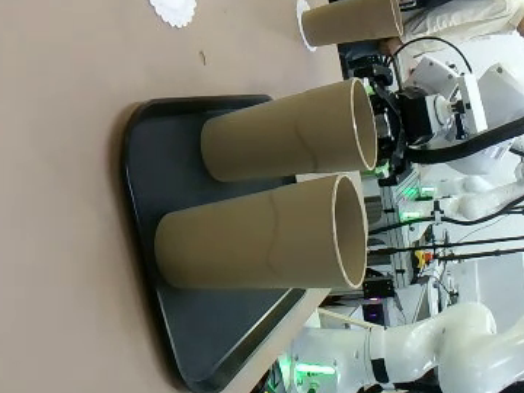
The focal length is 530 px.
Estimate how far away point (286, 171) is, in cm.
49.6
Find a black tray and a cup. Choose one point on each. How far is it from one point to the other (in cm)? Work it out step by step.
Black tray: at (210, 331), depth ≈ 48.7 cm
Cup: at (318, 130), depth ≈ 45.2 cm
Offset in the image plane ≈ 20.7 cm
Depth offset = 48.7 - 45.2 = 3.5 cm
Straight-line distance = sqrt(offset in the image plane^2 + depth offset^2) = sqrt(20.7^2 + 3.5^2) = 21.0 cm
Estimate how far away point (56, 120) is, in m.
0.318
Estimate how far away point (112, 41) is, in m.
0.375
